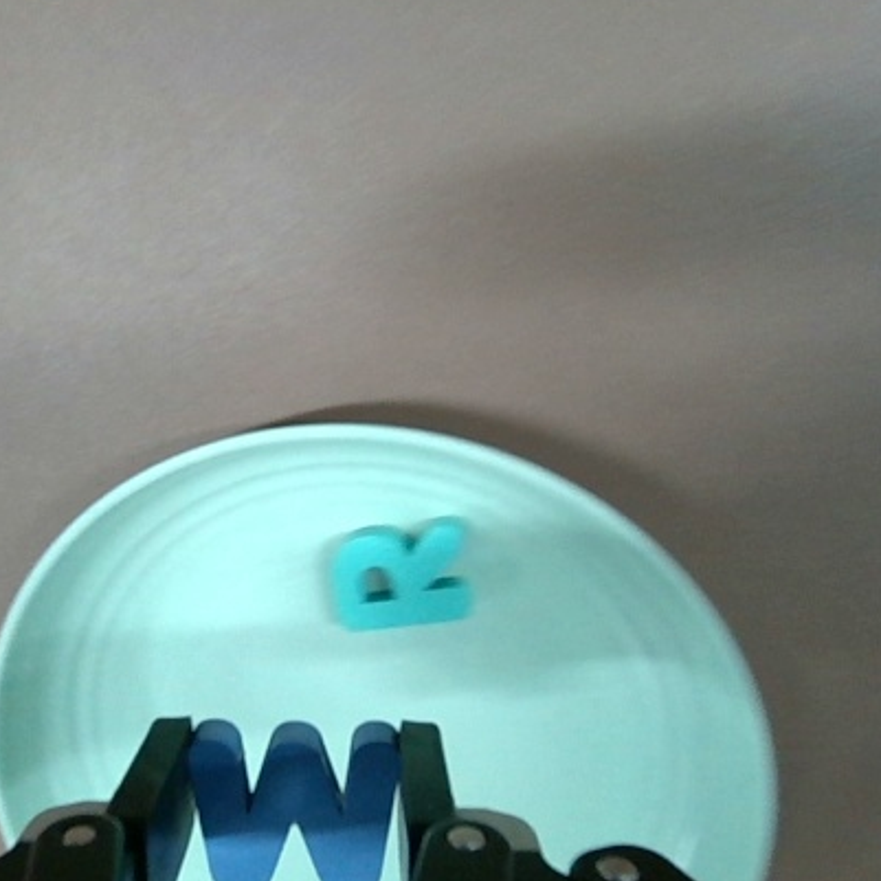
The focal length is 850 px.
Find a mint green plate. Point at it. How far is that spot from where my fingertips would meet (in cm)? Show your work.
Where the fingertips would meet: pixel (293, 794), depth ≈ 16.4 cm
Mint green plate: pixel (592, 699), depth ≈ 22.3 cm
Ahead = object depth - fingertip depth = 22.3 - 16.4 = 5.9 cm
Right of the fingertips ≈ 7.5 cm
Down from the fingertips ≈ -0.3 cm
Total distance = √(ahead² + right² + down²) = √(5.9² + 7.5² + (-0.3)²) = 9.5 cm
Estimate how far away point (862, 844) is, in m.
0.23
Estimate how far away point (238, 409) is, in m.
0.22
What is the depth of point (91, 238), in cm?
21.4
